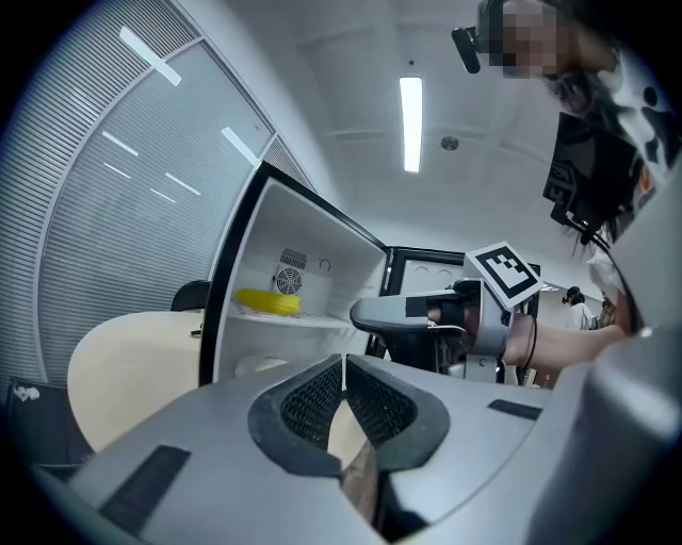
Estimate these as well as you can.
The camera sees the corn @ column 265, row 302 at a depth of 13.3 inches.
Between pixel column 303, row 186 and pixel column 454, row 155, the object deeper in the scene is pixel column 454, row 155.
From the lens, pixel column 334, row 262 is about 23.0 inches away.
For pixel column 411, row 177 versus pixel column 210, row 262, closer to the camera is pixel column 210, row 262.
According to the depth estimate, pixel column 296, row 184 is 10.3 inches from the camera.
